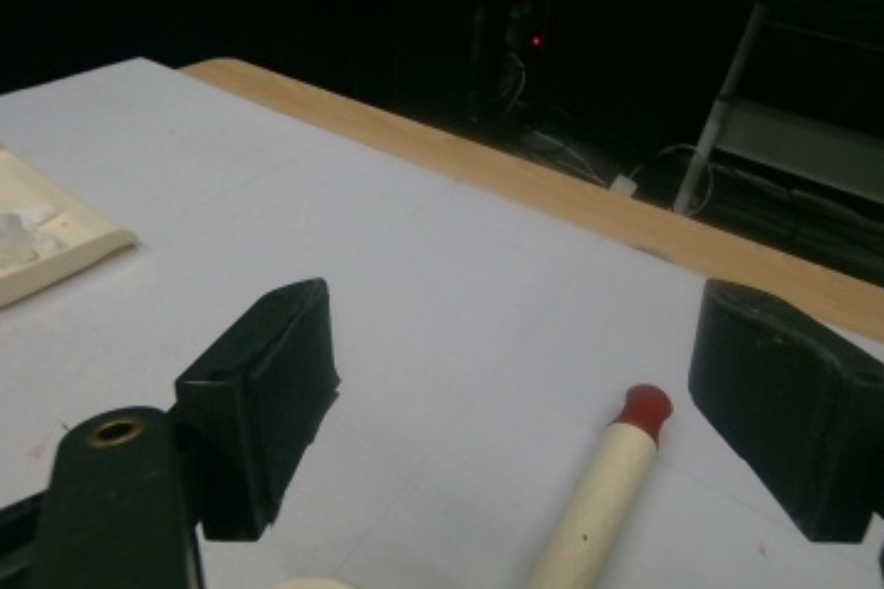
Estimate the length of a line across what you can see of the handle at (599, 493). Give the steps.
Physical span ≈ 2.2 cm
Edges: (577, 482), (630, 509)
Apparent span = √((630 − 577)² + (509 − 482)²) = 59 px
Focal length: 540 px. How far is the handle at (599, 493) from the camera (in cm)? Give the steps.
Distance = focal length × physical span ÷ apparent span = 540 × 2.2 ÷ 59 = 20.1 cm
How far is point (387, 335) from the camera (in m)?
0.288
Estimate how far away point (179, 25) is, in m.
0.987
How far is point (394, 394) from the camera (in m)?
0.259
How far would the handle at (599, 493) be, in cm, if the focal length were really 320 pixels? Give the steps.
Distance = focal length × physical span ÷ apparent span = 320 × 2.2 ÷ 59 = 11.9 cm
